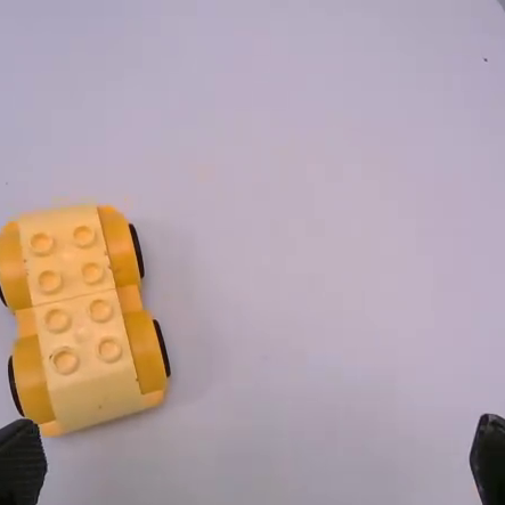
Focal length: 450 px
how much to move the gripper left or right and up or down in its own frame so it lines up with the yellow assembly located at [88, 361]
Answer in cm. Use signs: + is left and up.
6.3, -2.8
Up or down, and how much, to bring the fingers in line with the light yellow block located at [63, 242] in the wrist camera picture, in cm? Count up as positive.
0.8
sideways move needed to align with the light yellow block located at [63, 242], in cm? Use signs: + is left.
7.8
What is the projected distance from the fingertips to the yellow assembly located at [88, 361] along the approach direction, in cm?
6.6
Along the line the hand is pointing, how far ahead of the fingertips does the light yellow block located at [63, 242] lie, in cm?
9.7
